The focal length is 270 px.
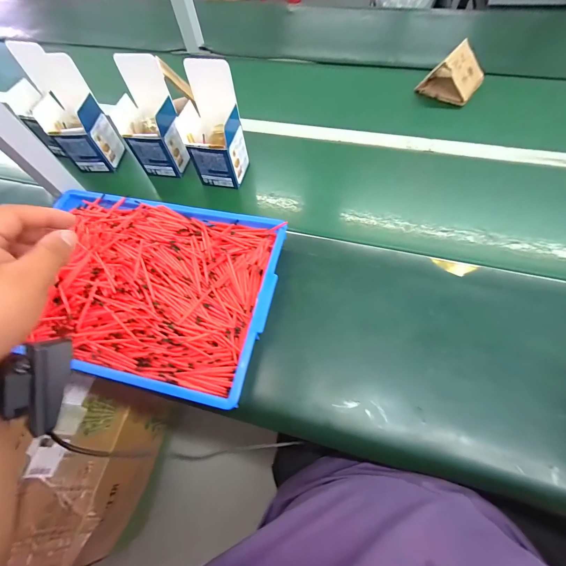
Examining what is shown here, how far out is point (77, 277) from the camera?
0.396 m

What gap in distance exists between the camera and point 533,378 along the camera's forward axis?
371 millimetres

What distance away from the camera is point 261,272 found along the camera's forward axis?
419 mm

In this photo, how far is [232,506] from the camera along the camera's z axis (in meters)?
1.148

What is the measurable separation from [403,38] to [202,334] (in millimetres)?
1152

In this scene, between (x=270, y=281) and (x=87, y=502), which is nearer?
(x=270, y=281)

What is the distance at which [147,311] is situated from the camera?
0.392m

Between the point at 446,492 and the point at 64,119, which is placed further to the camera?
the point at 64,119

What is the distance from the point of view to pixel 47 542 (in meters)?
0.591

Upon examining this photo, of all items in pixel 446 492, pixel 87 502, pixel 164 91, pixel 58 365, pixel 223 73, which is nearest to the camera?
pixel 58 365

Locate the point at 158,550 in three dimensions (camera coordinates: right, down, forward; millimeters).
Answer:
(-441, 952, 971)

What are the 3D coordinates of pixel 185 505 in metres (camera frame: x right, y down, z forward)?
(-0.386, 0.882, 1.080)

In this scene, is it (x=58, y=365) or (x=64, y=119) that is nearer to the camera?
(x=58, y=365)

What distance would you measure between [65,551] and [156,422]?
0.307 m

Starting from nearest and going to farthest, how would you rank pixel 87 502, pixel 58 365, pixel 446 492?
pixel 58 365, pixel 446 492, pixel 87 502

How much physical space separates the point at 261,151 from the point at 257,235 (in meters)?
0.517

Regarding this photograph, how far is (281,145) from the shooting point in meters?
0.813

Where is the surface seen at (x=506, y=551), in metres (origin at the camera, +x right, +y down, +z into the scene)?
(0.209, 0.251, 0.255)

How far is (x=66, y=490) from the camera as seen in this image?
638 mm

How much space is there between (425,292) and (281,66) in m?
0.671

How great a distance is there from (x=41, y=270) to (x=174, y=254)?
0.236 m

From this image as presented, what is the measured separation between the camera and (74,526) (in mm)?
638

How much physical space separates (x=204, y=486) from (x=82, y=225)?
116.9 centimetres
